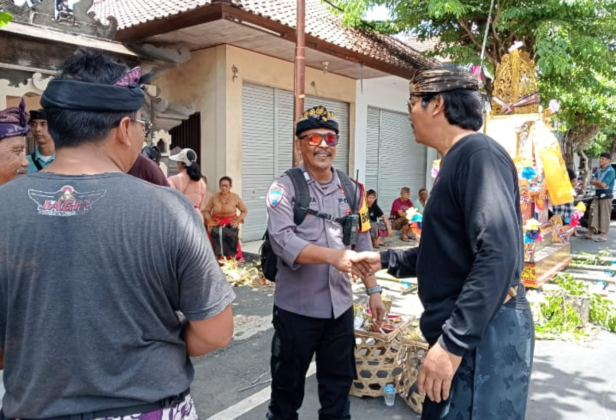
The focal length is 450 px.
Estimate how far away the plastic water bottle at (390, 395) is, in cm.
313.1
